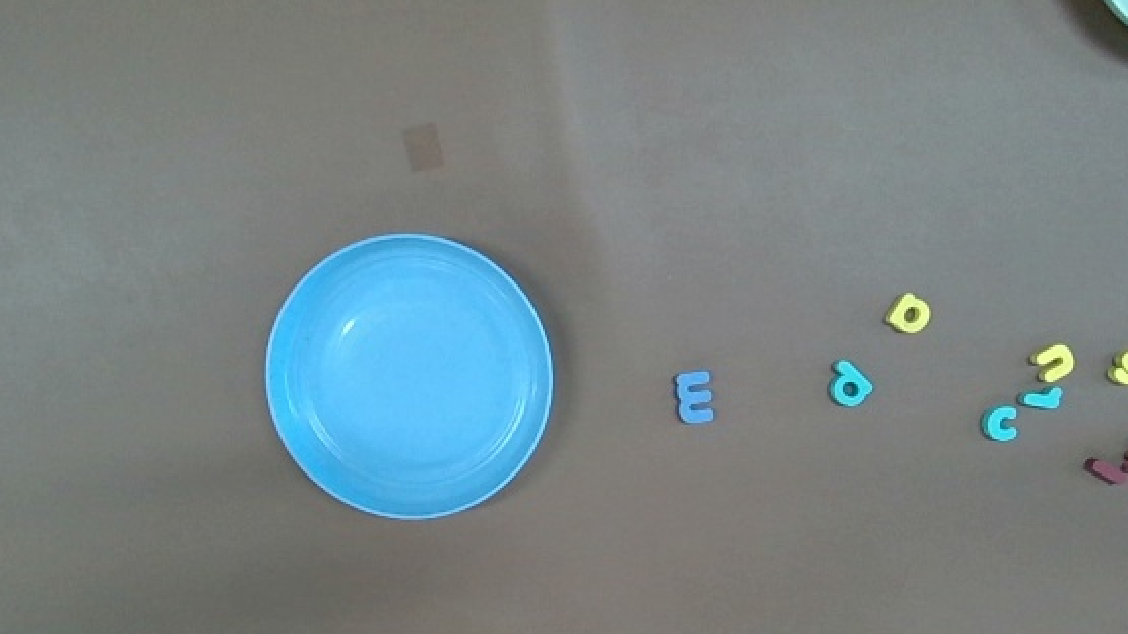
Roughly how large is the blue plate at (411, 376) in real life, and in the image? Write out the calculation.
Physical size ~ 19.8 cm
Edges: (265, 376), (553, 376)
Apparent size = 553 - 265 = 288 px
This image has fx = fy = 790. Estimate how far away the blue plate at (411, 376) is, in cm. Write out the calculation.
Depth = focal length * physical size / apparent size = 790 * 19.8 / 288 = 54.3 cm
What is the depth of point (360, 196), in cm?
54.7
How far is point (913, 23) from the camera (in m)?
0.533
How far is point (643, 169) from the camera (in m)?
0.545
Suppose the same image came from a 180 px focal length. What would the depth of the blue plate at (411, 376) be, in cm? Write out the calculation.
Depth = focal length * physical size / apparent size = 180 * 19.8 / 288 = 12.4 cm
